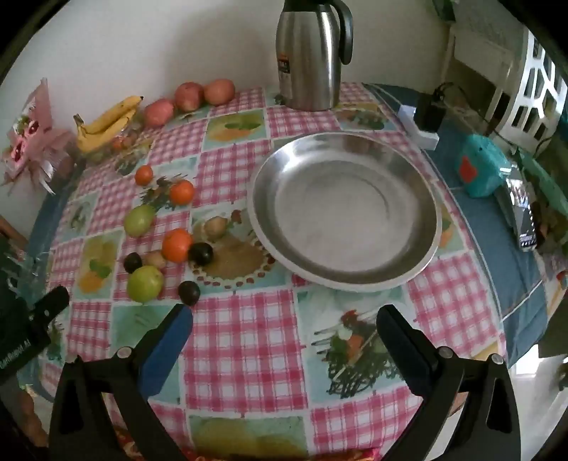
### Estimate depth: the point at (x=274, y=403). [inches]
about 6.3 in

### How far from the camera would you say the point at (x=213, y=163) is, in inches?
about 12.4 in

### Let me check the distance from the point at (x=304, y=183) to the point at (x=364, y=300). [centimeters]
about 16.4 cm

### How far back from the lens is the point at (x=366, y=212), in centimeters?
about 25.5 cm

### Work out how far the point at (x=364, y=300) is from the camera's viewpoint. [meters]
about 0.204 m

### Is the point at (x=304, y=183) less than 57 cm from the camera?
yep

